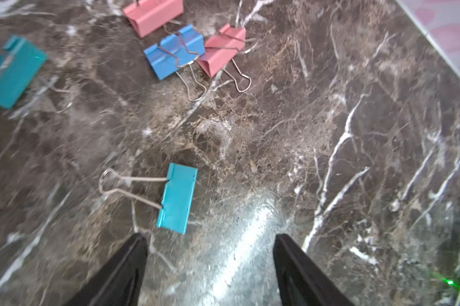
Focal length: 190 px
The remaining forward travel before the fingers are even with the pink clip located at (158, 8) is 14.4 cm.
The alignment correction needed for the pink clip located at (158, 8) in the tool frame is 4.7 cm left and 10.7 cm up.
